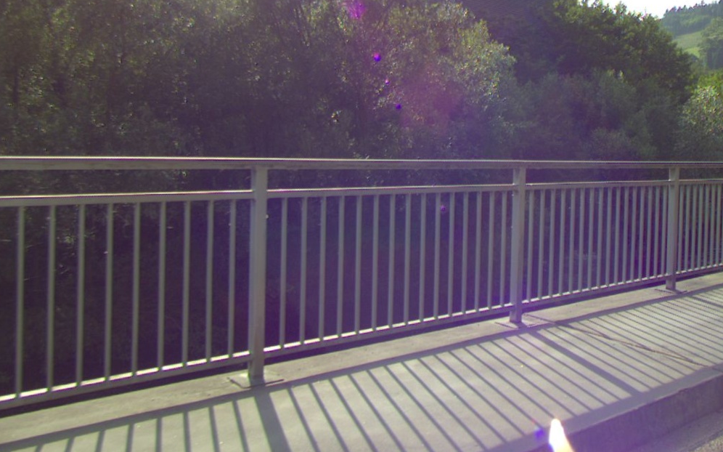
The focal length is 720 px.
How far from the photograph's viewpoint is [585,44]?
42.8m

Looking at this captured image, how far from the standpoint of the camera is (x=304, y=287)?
1074 inches

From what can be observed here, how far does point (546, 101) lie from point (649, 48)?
16166 mm

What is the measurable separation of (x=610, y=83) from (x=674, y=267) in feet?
109

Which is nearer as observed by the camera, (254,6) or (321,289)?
(254,6)

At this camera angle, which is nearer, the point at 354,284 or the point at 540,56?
the point at 354,284

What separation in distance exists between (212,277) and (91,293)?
3.69 metres

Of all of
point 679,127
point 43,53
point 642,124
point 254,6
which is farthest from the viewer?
point 679,127

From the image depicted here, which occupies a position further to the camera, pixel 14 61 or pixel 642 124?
pixel 642 124

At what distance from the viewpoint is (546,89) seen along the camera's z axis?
125ft

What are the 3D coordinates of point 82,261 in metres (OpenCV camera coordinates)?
(-7.95, 0.93, 21.59)

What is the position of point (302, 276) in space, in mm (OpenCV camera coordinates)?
(-2289, 1903, 29282)

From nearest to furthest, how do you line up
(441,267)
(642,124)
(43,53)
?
(43,53), (441,267), (642,124)

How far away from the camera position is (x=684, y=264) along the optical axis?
693cm

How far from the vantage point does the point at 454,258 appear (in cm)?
2901

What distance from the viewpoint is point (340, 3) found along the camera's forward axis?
2436cm

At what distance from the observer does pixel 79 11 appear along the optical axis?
18704mm

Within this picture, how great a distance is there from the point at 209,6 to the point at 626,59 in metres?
34.6

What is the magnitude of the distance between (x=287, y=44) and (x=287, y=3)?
1.36m

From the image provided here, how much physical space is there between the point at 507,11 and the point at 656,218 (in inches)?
1901

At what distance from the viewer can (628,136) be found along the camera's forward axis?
3542cm

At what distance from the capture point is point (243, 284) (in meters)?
22.6

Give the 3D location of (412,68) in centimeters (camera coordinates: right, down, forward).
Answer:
(180, -523, 2449)
